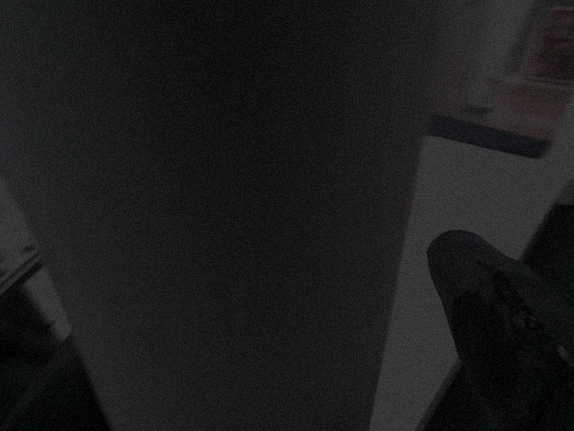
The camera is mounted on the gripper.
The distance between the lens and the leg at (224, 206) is 66 mm.
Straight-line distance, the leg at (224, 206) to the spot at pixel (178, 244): 13 mm.
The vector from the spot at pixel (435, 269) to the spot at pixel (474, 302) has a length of 22 mm.
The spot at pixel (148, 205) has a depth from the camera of 68 mm.
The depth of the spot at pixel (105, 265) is 75 mm.
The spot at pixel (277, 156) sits 61 mm from the camera.
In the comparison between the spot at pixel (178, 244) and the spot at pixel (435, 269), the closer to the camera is the spot at pixel (178, 244).
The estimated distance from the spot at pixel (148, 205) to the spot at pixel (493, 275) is 68 mm.
